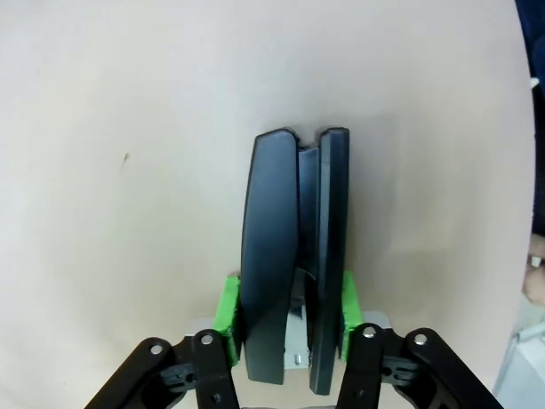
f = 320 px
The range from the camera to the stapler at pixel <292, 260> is 118 mm.
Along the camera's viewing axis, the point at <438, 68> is 122 mm out.
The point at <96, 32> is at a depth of 124 mm.
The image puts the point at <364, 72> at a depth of 125 mm.
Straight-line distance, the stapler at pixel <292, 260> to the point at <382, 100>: 77 mm.
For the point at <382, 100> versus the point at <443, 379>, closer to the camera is the point at <443, 379>.
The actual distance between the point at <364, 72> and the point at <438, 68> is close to 35 mm.
